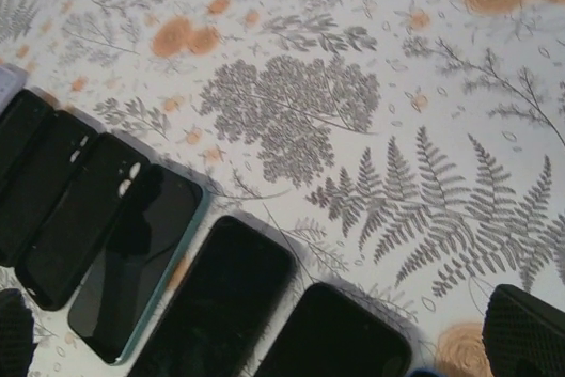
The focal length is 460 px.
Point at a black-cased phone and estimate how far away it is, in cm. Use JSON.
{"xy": [73, 233], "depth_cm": 39.9}
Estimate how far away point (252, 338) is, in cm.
28.7
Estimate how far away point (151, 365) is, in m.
0.314
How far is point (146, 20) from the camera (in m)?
0.474
